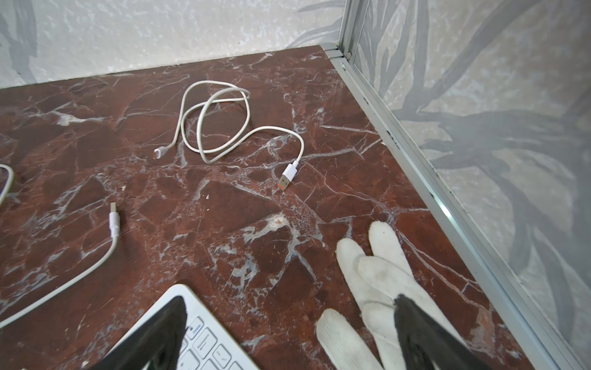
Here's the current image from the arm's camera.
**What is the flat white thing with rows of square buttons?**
It is a keyboard.

**What's the depth of the point at [187, 297] in this frame?**
about 18.8 centimeters

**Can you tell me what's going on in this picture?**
A reddish-brown marbled surface holds white cables, part of a white keyboard and white glove fingers, with pale patterned panels behind and to the right.

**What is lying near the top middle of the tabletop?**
A white cable

**Is the white glove near [368, 278] less than 31 centimeters from the camera? Write 1 for yes and 0 for no.**
1

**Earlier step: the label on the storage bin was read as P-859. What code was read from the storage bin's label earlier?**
The label on the storage bin read P-859.

